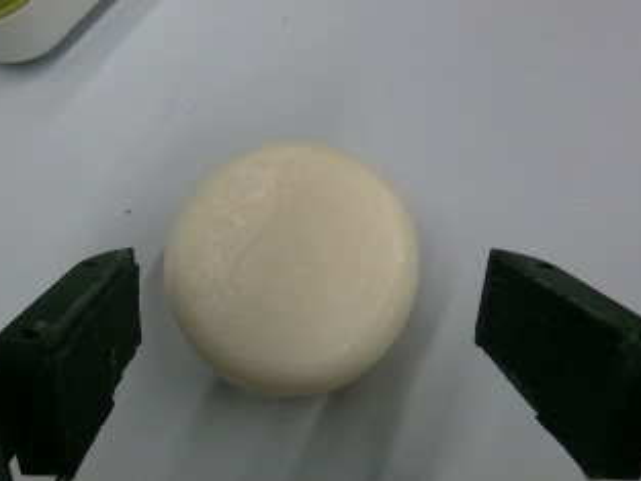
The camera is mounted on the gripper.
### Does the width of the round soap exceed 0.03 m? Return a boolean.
true

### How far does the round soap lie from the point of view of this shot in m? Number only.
0.108

